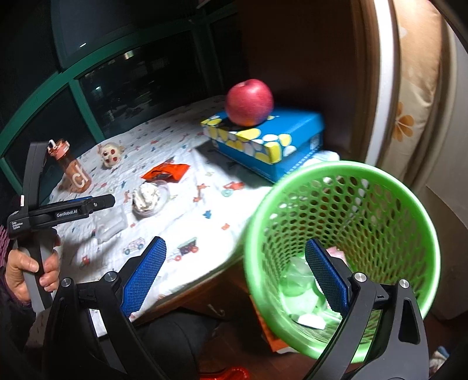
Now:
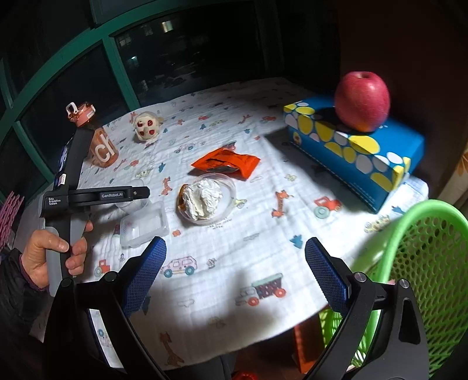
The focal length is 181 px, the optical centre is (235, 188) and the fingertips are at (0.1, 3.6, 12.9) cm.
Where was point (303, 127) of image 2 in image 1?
[213, 135]
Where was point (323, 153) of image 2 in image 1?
[228, 150]
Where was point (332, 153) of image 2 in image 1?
[231, 148]
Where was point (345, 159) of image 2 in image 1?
[238, 150]
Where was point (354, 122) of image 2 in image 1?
[239, 121]
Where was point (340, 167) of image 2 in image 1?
[240, 157]
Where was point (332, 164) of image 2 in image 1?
[237, 157]
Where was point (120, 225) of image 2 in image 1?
[96, 229]
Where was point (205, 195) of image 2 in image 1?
[143, 192]
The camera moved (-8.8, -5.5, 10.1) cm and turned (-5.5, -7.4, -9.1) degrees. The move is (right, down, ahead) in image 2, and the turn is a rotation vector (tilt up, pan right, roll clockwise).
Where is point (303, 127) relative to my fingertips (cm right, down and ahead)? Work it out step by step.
Same point in image 1: (213, 135)
Lens distortion: too large to triangulate
Depth ≈ 26.6 cm
Right of the camera ≈ 11.1 cm
Down from the camera ≈ -9.9 cm
Offset = (right, down, depth) − fingertips = (11.1, -9.9, 26.6) − (0.1, 3.6, 12.9) = (11.0, -13.5, 13.7) cm
Would closing now pinch that exact spot? no
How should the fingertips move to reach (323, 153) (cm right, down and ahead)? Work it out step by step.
Same point in image 1: (228, 150)
Lens distortion: too large to triangulate
Depth ≈ 25.8 cm
Right of the camera ≈ 14.0 cm
Down from the camera ≈ -5.7 cm
Offset = (right, down, depth) − fingertips = (14.0, -5.7, 25.8) − (0.1, 3.6, 12.9) = (13.9, -9.3, 12.9) cm
Would closing now pinch that exact spot? no
